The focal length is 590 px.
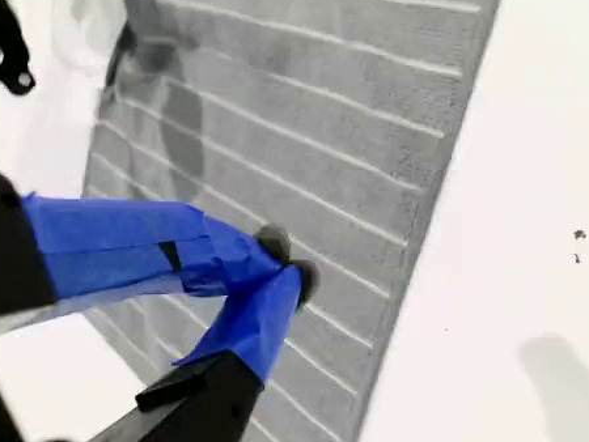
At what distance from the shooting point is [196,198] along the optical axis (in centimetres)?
36.7

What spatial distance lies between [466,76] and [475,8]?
0.084ft

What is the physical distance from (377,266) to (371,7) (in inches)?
4.54

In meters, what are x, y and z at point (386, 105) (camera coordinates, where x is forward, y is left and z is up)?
(0.254, -0.040, 0.050)

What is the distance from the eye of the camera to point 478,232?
229 mm

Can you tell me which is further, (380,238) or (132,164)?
(132,164)

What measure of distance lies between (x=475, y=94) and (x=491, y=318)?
0.088m

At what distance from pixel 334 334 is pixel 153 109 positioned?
20.4cm

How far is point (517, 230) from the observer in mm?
218

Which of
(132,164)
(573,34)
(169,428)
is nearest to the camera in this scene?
(169,428)

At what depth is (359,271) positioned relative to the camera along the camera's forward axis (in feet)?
0.903

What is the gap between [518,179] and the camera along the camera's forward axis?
0.216 m

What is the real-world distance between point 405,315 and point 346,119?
0.093m

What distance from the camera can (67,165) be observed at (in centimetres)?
52.6

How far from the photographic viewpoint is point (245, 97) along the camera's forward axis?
32.4cm

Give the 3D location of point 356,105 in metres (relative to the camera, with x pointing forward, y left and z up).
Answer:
(0.266, -0.028, 0.053)

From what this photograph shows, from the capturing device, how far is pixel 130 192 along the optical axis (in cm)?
42.9

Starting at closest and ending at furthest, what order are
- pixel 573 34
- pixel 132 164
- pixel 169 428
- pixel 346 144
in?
pixel 169 428
pixel 573 34
pixel 346 144
pixel 132 164

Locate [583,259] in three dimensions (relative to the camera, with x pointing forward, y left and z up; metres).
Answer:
(0.202, -0.101, -0.014)

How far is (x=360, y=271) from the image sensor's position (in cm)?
27.4

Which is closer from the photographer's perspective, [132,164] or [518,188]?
[518,188]

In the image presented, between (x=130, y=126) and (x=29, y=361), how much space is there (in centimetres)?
29.1

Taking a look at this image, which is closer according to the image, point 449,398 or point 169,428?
point 169,428
